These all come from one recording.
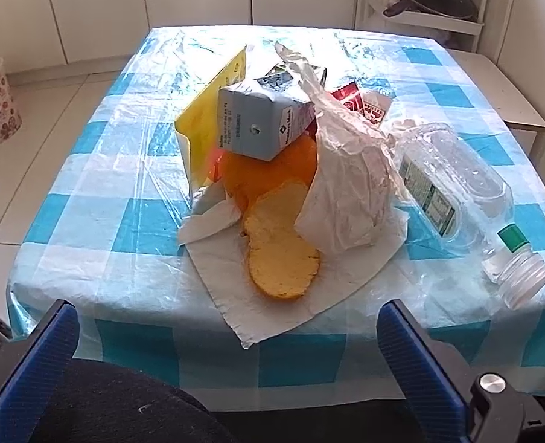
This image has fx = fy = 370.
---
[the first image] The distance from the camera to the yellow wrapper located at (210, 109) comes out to 0.242 m.
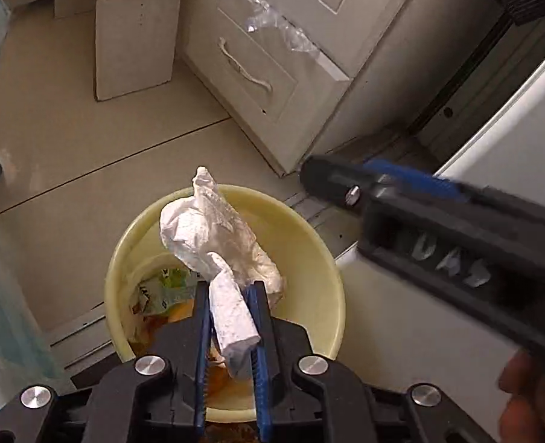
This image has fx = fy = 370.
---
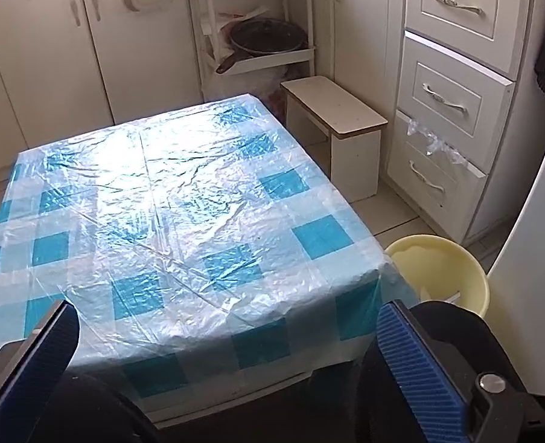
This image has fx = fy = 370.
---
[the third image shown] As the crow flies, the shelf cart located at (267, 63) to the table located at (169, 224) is 0.872 m.
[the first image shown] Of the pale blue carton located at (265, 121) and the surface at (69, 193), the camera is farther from the surface at (69, 193).
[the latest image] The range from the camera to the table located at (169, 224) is 0.458 m.
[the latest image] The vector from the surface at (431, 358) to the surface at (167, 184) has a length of 0.485 m.
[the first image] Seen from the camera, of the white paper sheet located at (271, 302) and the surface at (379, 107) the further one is the surface at (379, 107).
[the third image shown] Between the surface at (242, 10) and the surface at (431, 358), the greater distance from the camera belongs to the surface at (242, 10).
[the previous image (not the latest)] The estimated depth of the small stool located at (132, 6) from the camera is 0.511 m.
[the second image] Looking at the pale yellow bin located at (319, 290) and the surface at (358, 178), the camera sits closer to the surface at (358, 178).
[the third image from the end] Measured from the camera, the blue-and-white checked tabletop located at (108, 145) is 0.335 m away.
